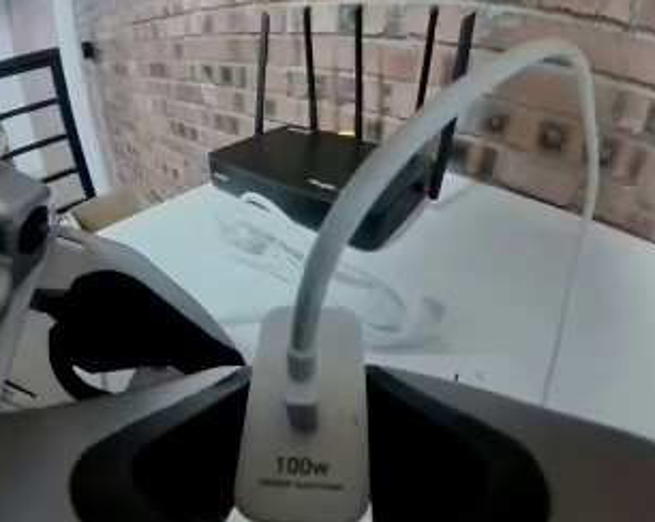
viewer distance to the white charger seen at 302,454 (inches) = 3
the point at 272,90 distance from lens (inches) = 23
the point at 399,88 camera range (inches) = 17
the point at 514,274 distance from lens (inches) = 11
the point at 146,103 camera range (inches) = 37
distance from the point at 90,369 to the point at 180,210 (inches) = 10
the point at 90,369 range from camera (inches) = 6
